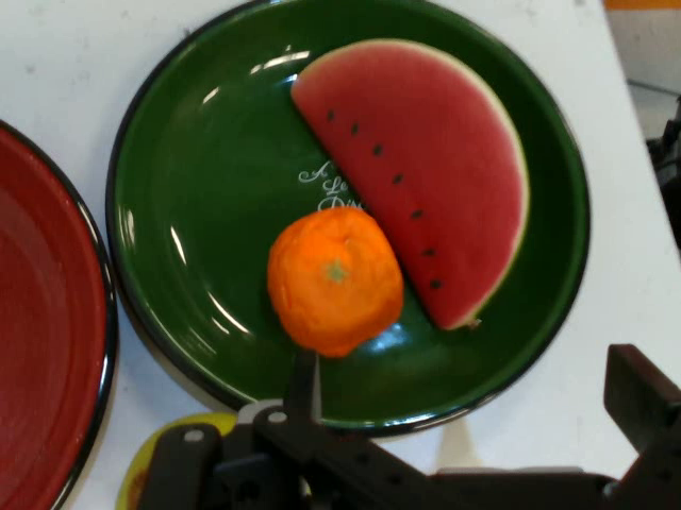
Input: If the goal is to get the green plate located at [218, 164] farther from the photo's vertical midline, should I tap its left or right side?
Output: Right
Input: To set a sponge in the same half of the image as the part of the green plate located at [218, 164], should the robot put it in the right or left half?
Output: Left
